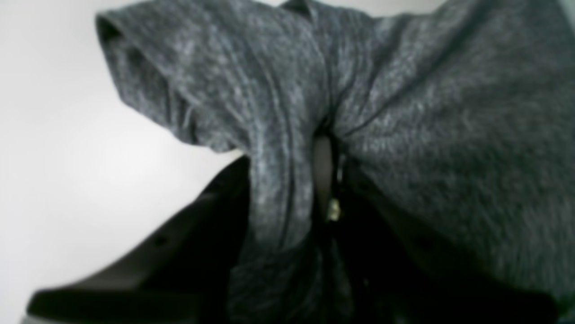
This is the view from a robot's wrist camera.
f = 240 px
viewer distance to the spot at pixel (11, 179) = 0.106 meters
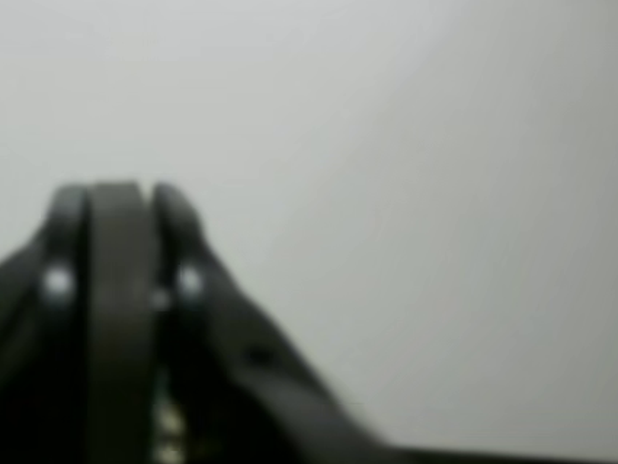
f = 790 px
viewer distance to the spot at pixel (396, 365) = 0.163 meters
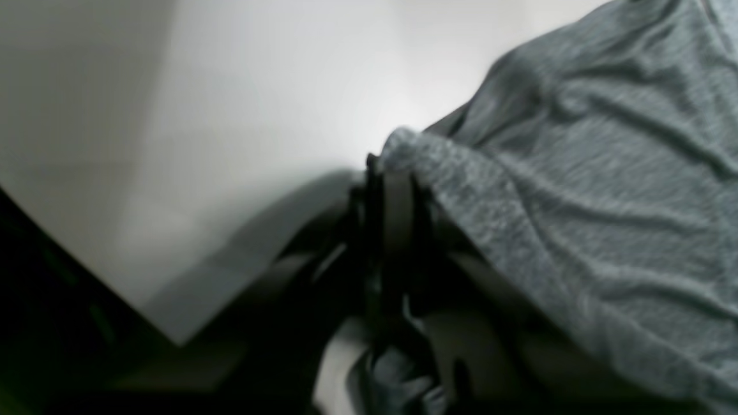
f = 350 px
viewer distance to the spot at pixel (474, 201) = 0.189 meters
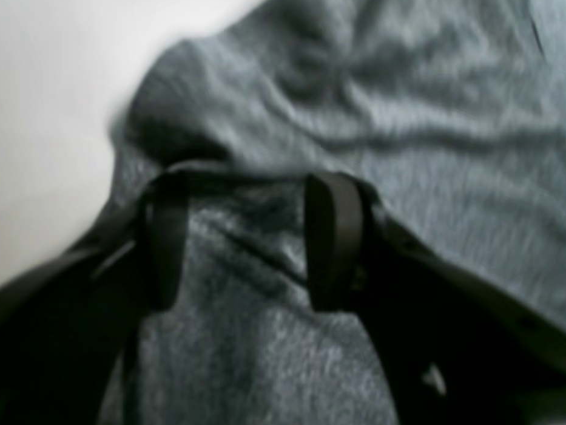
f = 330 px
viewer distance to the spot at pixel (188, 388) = 0.110 meters
